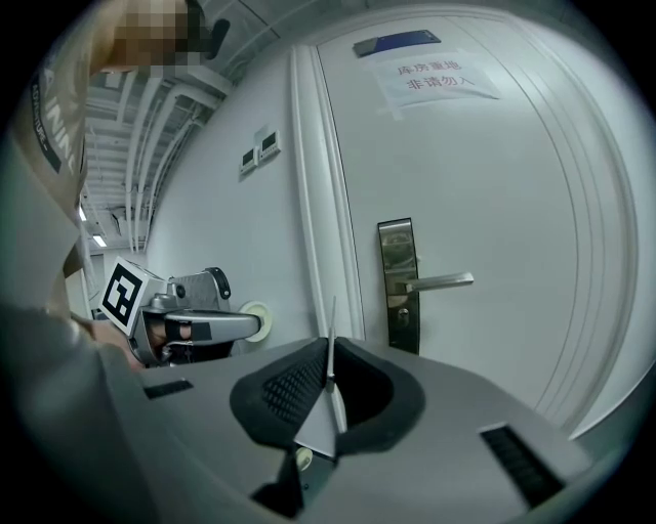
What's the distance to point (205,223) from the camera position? 0.671 m
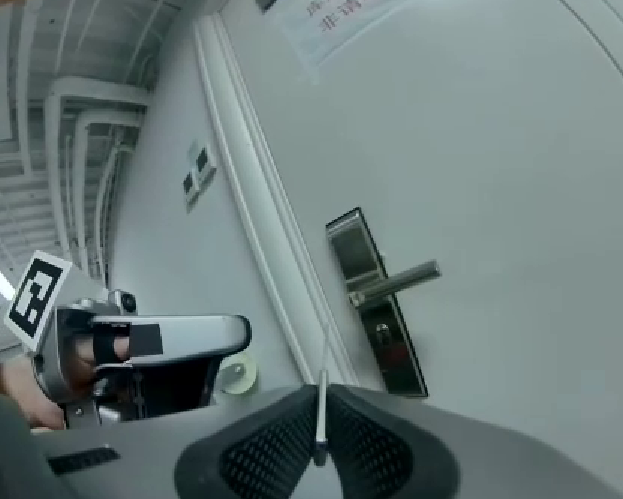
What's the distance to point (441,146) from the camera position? 0.271 m
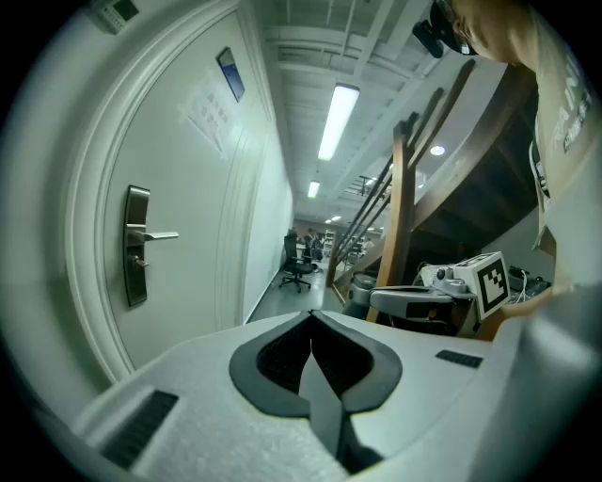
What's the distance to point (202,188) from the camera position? 0.530 m
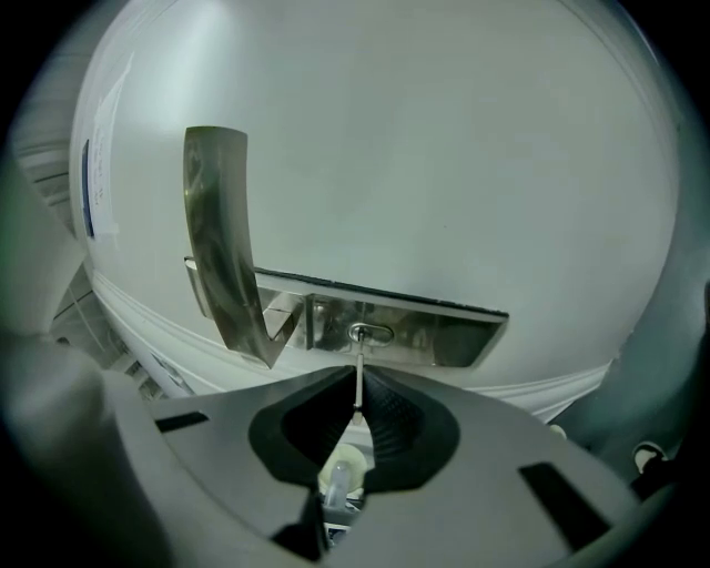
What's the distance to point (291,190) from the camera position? 0.101 m
